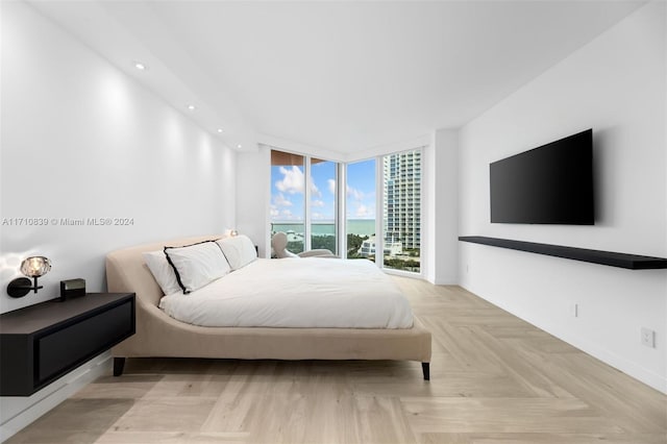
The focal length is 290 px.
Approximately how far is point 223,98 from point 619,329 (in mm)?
4394

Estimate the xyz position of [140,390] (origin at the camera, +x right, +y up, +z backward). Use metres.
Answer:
(-1.29, -1.13, -1.93)

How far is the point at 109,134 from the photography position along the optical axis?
7.55ft

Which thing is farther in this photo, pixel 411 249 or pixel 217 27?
pixel 411 249

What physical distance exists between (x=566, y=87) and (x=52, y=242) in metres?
4.33

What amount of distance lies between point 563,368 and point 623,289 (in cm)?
76

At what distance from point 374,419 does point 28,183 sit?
244 cm

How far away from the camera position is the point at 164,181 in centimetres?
304

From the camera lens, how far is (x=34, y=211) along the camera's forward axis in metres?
1.73

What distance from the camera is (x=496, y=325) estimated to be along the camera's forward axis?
3.12 meters

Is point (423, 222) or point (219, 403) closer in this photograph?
point (219, 403)

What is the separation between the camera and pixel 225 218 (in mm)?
4719

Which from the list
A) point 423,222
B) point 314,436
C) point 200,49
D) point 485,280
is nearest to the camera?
point 314,436

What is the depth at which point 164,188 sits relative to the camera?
303cm

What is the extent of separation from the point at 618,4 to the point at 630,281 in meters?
2.00

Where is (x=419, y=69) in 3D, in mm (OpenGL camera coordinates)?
(869, 1543, -2912)

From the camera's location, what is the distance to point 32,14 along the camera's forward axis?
1.72 meters

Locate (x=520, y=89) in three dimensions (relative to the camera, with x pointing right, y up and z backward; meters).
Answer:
(2.18, 1.55, -3.36)

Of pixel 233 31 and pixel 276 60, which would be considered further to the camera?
pixel 276 60

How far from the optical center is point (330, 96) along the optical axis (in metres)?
3.56

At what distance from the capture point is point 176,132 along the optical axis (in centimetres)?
331

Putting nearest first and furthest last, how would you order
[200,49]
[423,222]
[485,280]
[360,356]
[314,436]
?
[314,436], [360,356], [200,49], [485,280], [423,222]

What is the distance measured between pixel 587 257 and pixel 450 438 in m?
1.71
